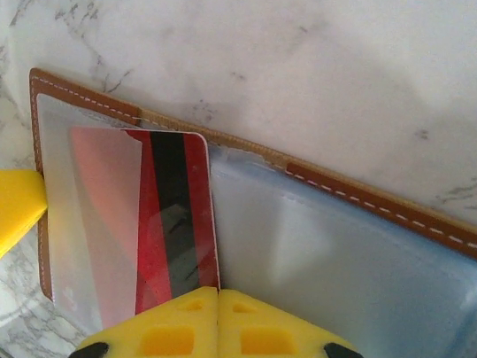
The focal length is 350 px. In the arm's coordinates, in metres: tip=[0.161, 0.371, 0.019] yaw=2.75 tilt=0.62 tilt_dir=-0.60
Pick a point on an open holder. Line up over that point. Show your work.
Open holder: pixel (393, 212)
Spot straight below the gripper: (236, 291)
Error right in the image ≈ 0.036 m
Error up in the image ≈ 0.035 m
Image right, in the arm's axes = (cos(yaw), sin(yaw)) = (cos(2.75), sin(2.75)) = (-0.924, 0.382)
Image up, in the arm's axes = (-sin(yaw), cos(yaw)) = (-0.382, -0.924)
Move = error right × image right + error up × image up = 0.036 × (-0.924, 0.382) + 0.035 × (-0.382, -0.924) = (-0.047, -0.019) m
Target = tip + move = (0.161, 0.371) + (-0.047, -0.019) = (0.114, 0.352) m
Length of the move = √((-0.047)² + (-0.019)²) = 0.051 m
Lined up to begin with (within 0.02 m)? 0.051 ≥ 0.02, so no
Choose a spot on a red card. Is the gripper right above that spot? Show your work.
Red card: pixel (172, 215)
Spot straight below the gripper: (236, 291)
Error right in the image ≈ -0.013 m
Error up in the image ≈ 0.025 m
Image right, in the arm's axes = (cos(yaw), sin(yaw)) = (cos(2.75), sin(2.75)) = (-0.924, 0.382)
Image up, in the arm's axes = (-sin(yaw), cos(yaw)) = (-0.382, -0.924)
Move = error right × image right + error up × image up = -0.013 × (-0.924, 0.382) + 0.025 × (-0.382, -0.924) = (0.002, -0.028) m
Target = tip + move = (0.161, 0.371) + (0.002, -0.028) = (0.163, 0.343) m
Length of the move = √(0.002² + (-0.028)²) = 0.028 m
Lined up (within 0.02 m)? 0.028 ≥ 0.02, so no
